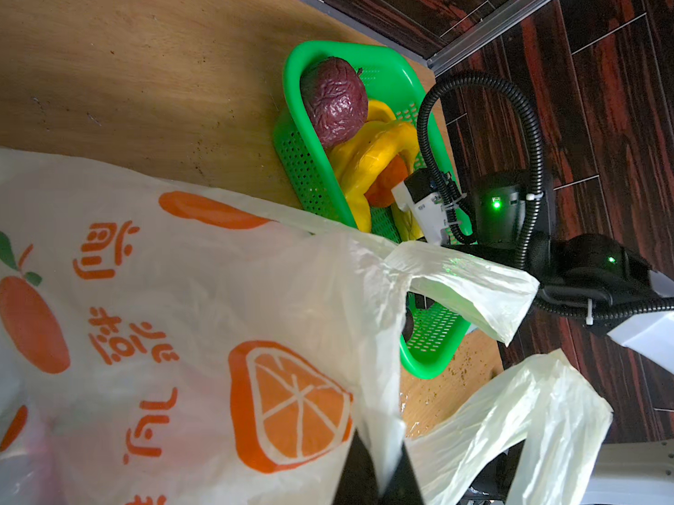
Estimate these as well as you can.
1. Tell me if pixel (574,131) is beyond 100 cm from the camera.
No
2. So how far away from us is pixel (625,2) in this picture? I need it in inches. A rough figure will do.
Pixel (625,2) sits about 19 in away.
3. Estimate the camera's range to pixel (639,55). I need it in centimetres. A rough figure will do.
Estimated at 48 cm.
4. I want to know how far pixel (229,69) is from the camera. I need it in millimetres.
It's roughly 366 mm from the lens.
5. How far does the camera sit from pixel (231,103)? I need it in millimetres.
Estimated at 359 mm.
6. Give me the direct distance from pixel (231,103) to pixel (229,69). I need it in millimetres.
They're about 39 mm apart.
